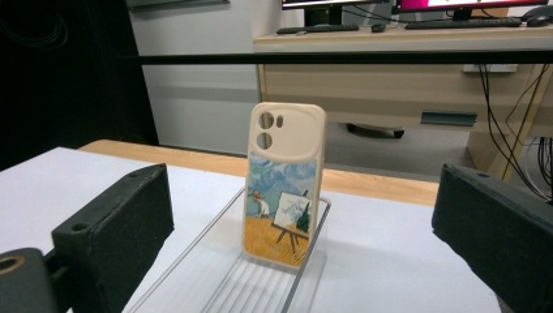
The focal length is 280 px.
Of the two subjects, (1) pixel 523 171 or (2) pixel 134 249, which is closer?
(2) pixel 134 249

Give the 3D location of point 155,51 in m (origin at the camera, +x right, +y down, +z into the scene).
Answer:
(-0.696, -0.606, 1.636)

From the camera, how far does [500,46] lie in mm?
1054

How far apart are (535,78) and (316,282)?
1322 millimetres

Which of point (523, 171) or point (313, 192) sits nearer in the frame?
point (313, 192)

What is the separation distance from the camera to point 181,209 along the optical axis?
0.406 m

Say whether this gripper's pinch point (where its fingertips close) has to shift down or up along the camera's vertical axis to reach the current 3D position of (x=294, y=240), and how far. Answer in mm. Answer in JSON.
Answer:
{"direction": "down", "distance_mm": 79}

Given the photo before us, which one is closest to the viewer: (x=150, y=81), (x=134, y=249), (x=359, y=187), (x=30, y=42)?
(x=134, y=249)

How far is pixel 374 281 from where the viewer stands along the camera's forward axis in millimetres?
277

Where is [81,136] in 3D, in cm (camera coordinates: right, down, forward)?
(-102.9, -10.4, 148.9)

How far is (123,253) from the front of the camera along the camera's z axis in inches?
2.59

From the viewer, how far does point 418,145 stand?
187.2cm

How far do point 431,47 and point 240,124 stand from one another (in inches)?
40.55

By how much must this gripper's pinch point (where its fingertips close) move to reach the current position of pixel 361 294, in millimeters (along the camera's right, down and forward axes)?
(72, 124, 153)

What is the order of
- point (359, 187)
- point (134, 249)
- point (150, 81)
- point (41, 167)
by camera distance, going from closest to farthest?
point (134, 249) < point (359, 187) < point (41, 167) < point (150, 81)

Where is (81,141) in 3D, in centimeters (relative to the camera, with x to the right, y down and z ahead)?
(-103.1, -7.6, 149.2)

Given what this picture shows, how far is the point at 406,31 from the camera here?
1239mm

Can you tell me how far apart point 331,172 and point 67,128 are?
1480 millimetres

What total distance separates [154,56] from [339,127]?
55.14 inches

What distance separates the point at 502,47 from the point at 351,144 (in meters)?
1.014

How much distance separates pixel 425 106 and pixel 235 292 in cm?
129.0

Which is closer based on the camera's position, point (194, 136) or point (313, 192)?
point (313, 192)

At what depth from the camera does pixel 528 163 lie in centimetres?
130.3

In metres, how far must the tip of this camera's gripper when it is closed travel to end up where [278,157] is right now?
0.176

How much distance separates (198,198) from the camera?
0.427m

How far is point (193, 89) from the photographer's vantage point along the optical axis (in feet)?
5.543

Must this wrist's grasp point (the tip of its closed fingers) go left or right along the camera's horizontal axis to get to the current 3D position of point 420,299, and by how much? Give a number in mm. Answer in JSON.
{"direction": "right", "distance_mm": 123}
